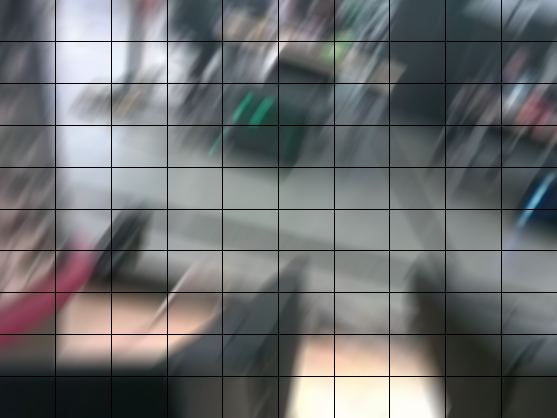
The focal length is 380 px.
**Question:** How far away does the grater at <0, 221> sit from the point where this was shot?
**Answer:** It's 5.6 inches away.

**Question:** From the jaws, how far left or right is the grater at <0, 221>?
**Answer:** Best guess: 5.4 inches left.

